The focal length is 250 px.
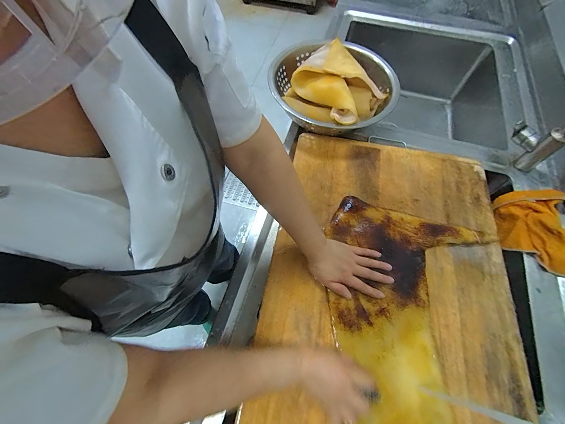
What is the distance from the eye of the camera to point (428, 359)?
1.363 ft

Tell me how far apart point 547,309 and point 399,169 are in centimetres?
39.3

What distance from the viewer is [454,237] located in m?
0.51

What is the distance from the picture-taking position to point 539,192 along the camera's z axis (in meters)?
0.60

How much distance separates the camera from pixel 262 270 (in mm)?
521

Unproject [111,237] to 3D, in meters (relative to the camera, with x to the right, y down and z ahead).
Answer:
(-0.124, 0.019, 0.185)

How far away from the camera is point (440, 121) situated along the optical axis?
3.480 feet

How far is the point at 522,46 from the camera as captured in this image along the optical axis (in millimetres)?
877

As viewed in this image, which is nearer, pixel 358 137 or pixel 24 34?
pixel 24 34

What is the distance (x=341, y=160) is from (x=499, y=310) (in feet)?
1.39

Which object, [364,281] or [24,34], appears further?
[364,281]

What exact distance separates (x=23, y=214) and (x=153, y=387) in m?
0.20

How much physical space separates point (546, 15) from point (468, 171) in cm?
72.7

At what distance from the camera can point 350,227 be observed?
51.2 centimetres

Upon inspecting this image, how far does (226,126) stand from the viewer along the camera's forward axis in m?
0.29

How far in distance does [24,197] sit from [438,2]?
153.3 centimetres

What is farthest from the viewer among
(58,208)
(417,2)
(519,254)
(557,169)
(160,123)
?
(417,2)

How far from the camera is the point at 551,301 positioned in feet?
1.64

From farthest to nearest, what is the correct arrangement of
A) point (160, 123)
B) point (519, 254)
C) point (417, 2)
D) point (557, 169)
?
point (417, 2) → point (557, 169) → point (519, 254) → point (160, 123)

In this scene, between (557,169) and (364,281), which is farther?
(557,169)

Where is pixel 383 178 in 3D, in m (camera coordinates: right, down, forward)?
(0.236, -0.079, 0.596)

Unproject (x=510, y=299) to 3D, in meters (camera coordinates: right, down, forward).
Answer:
(0.419, 0.161, 0.469)

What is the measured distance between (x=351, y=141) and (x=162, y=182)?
0.55 meters
